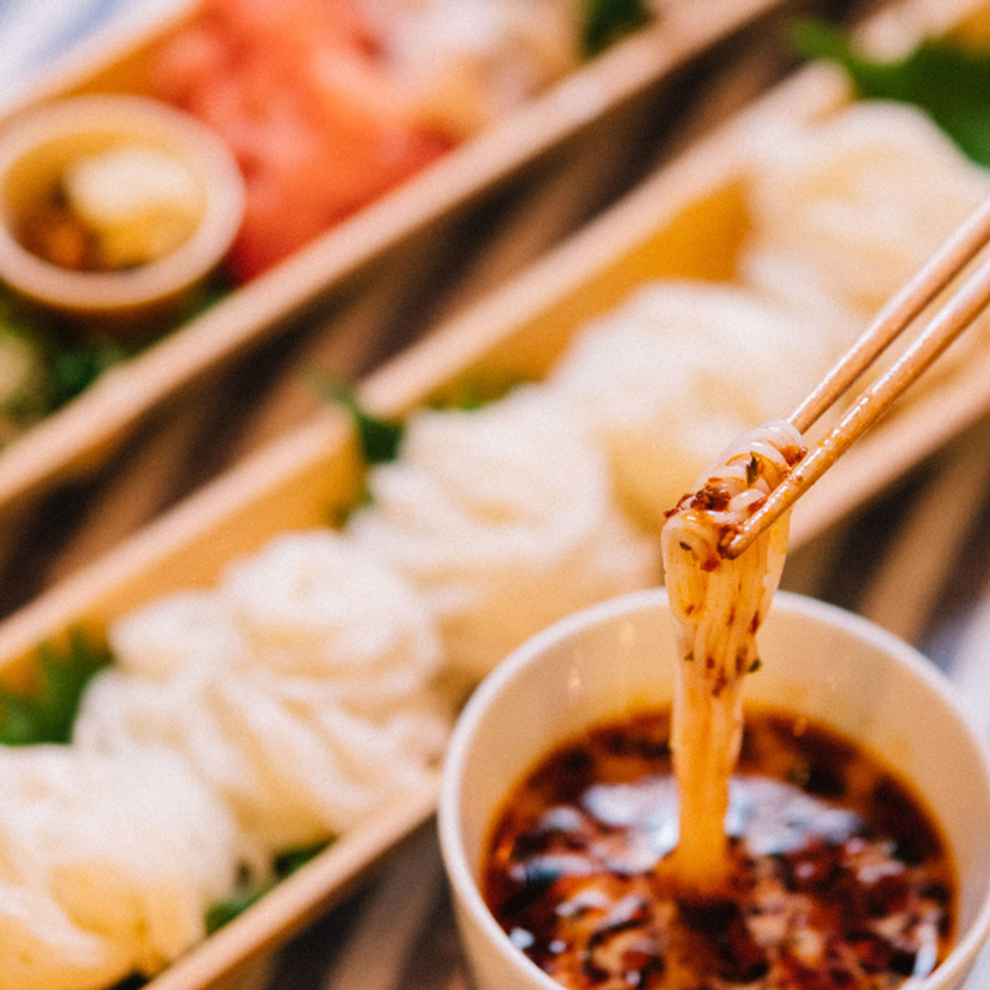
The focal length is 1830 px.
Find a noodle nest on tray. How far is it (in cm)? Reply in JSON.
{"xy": [501, 525], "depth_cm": 39.5}
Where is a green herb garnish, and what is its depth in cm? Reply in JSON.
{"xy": [260, 890], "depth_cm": 34.7}
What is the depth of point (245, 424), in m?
0.458
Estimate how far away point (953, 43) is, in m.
0.506
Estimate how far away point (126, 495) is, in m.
0.437
